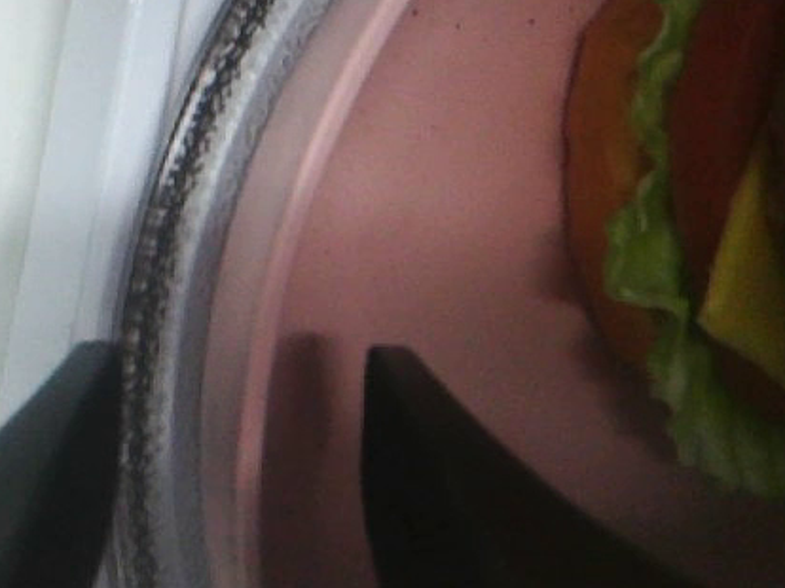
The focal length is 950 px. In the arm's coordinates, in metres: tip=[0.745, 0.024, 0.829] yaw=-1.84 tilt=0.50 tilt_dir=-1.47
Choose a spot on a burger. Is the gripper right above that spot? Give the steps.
Burger: at (736, 147)
Where the gripper would land: (273, 469)
Gap right in the image: about 0.071 m
Gap up in the image: about 0.038 m
Image right, in the arm's axes = (cos(yaw), sin(yaw)) = (cos(-1.84), sin(-1.84)) = (-0.266, -0.964)
Image up, in the arm's axes = (-sin(yaw), cos(yaw)) = (0.964, -0.266)
Move = gap right * image right + gap up * image up = 0.071 * (-0.266, -0.964) + 0.038 * (0.964, -0.266) = (0.018, -0.079) m
New position = tip + move = (0.745, 0.024) + (0.018, -0.079) = (0.763, -0.055) m
Length of the move = sqrt(0.018^2 + (-0.079)^2) = 0.081 m
Lined up (within 0.02 m)? 0.081 >= 0.02, so no
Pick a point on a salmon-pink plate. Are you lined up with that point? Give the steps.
Salmon-pink plate: at (442, 220)
Where the gripper would land: (273, 469)
Gap right in the image: about 0.051 m
Gap up in the image: about 0.020 m
Image right, in the arm's axes = (cos(yaw), sin(yaw)) = (cos(-1.84), sin(-1.84)) = (-0.266, -0.964)
Image up, in the arm's axes = (-sin(yaw), cos(yaw)) = (0.964, -0.266)
Move = gap right * image right + gap up * image up = 0.051 * (-0.266, -0.964) + 0.020 * (0.964, -0.266) = (0.006, -0.054) m
New position = tip + move = (0.745, 0.024) + (0.006, -0.054) = (0.751, -0.030) m
Length of the move = sqrt(0.006^2 + (-0.054)^2) = 0.054 m
Lined up (within 0.02 m)? 0.054 >= 0.02, so no
